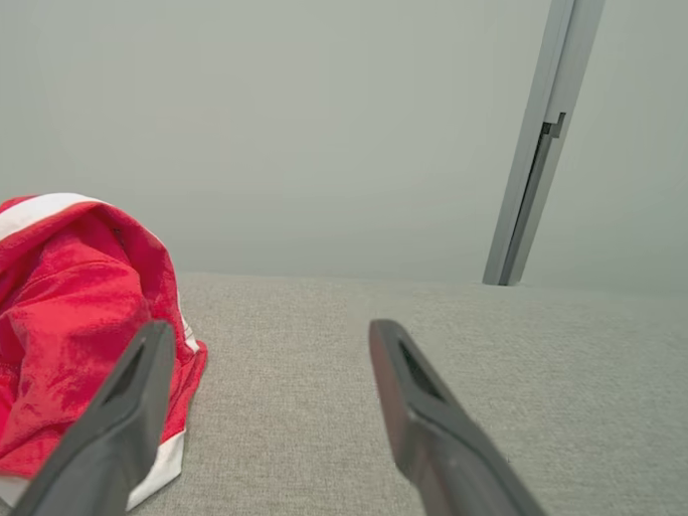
From where the picture was taken, the spot at pixel x=654, y=395 is about 34 centimeters away.
From the lens, the spot at pixel x=329, y=180 is about 73 centimeters away.
The spot at pixel x=286, y=411 lies at roughly 28 centimeters from the camera.
The z-distance from the camera to the spot at pixel x=54, y=262 is 24 centimeters.
distance from the spot at pixel x=329, y=180 to the spot at pixel x=54, y=262 is roughly 52 centimeters
The camera depth at the spot at pixel x=60, y=196 is 25 centimeters.
The spot at pixel x=4, y=291 sits 24 centimeters from the camera.
